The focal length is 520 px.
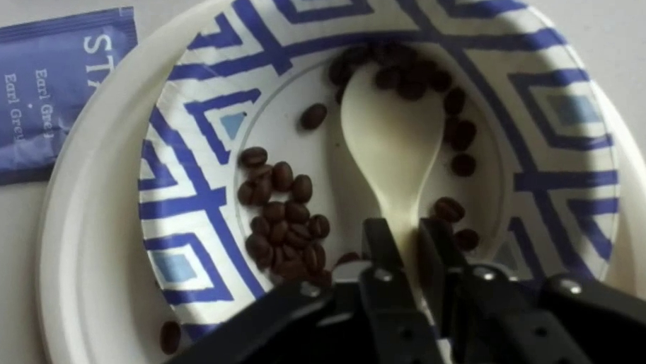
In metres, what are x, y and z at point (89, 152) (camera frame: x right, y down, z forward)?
(-0.086, -0.011, 0.189)

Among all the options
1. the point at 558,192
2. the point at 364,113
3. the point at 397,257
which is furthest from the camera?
the point at 364,113

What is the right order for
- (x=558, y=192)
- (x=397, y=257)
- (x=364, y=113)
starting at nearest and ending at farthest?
(x=397, y=257), (x=558, y=192), (x=364, y=113)

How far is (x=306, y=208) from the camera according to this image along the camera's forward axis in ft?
0.631

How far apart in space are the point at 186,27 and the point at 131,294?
4.12 inches

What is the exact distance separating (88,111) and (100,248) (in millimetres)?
52

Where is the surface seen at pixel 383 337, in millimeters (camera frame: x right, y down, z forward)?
(11, 29, 96)

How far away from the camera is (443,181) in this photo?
0.190 metres

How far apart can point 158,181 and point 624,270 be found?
0.163 metres

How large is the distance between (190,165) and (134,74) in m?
0.042

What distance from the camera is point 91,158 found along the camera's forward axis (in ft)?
0.622

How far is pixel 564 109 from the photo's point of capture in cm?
15.9

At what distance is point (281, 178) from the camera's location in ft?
0.625

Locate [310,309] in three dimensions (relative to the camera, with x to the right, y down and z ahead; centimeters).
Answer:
(-0.3, 2.8, 11.3)

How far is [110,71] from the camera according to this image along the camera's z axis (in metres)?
0.201

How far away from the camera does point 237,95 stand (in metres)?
0.179

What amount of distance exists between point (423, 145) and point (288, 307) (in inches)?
3.62

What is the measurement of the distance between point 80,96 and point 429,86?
0.134m

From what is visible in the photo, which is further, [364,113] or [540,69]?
[364,113]

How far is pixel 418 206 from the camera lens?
0.579 feet

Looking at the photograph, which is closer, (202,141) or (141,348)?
(202,141)

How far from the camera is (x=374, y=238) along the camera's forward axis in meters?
0.155
